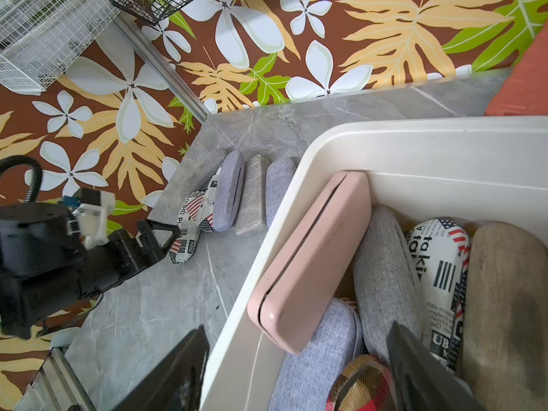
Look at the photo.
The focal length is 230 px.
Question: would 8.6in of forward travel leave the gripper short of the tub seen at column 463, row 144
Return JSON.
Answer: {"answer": false}

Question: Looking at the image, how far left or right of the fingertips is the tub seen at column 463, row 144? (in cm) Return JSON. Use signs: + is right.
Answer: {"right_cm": 12.9}

